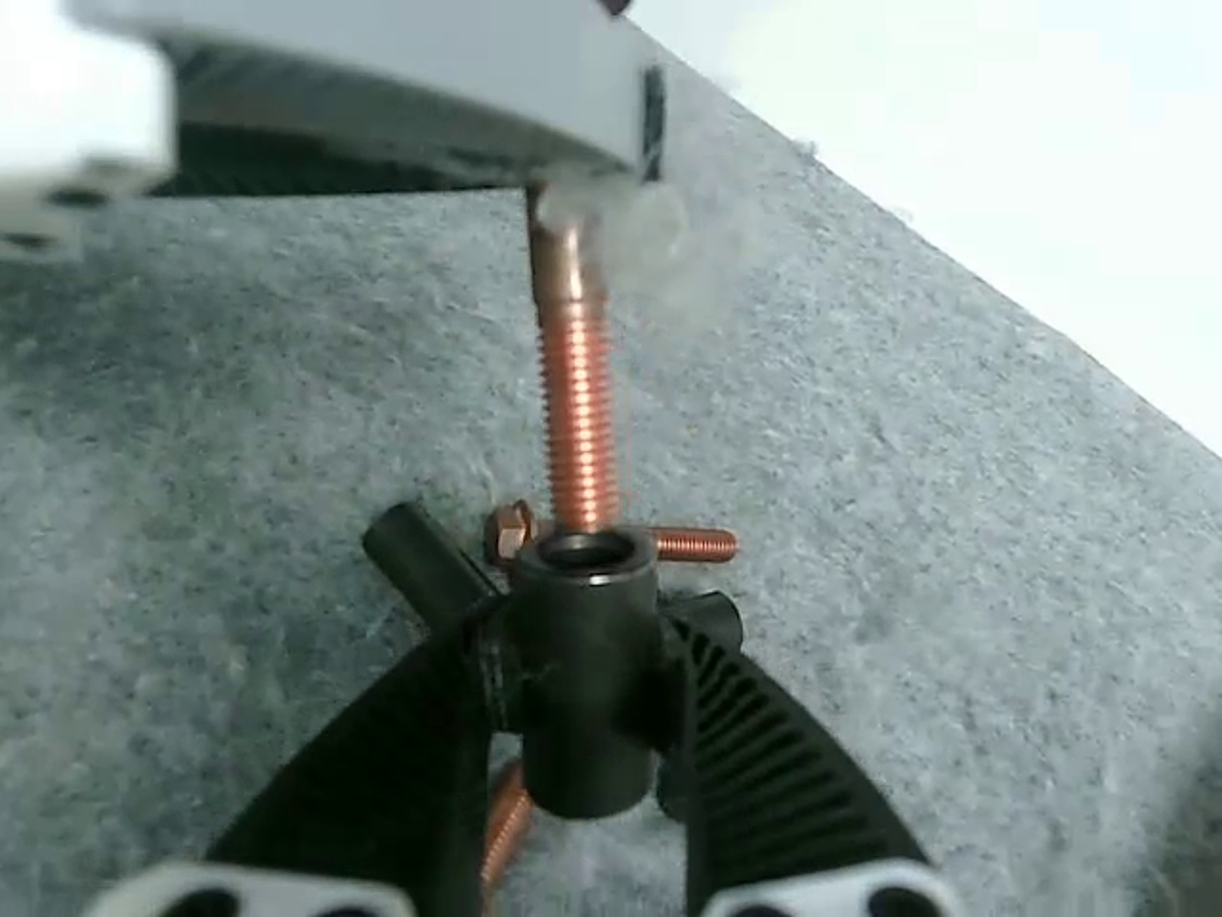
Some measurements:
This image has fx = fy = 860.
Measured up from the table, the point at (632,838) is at 0.0 inches.
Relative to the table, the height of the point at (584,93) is 6.0 inches.
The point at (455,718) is 3.7 inches above the table.
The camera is 7.4 inches above the table.
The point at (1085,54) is 4.0 inches above the table.
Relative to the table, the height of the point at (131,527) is 0.0 inches.
